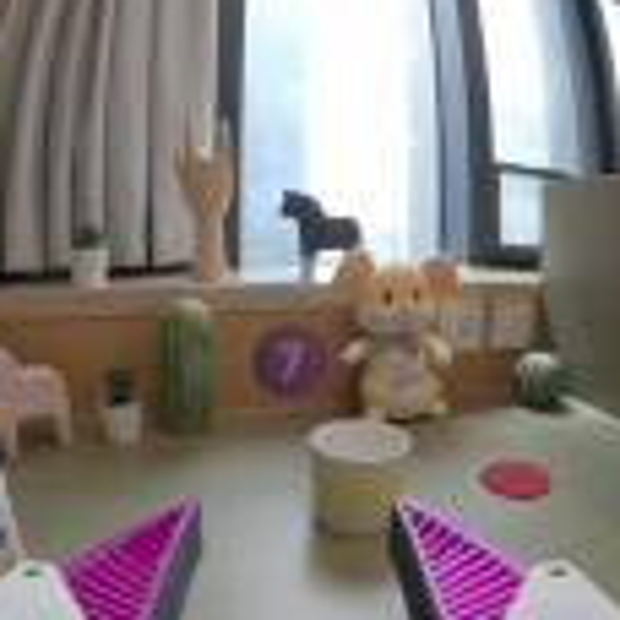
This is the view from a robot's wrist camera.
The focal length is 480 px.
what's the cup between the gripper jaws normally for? holding drinks
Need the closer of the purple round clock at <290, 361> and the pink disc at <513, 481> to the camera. the pink disc
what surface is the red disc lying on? a pale green tabletop
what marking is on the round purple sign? It has a white number 7 on it.
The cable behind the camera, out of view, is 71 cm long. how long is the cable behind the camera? The cable is 71 cm long.
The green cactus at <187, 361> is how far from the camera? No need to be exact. 614 millimetres
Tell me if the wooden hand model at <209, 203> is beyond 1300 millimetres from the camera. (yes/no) no
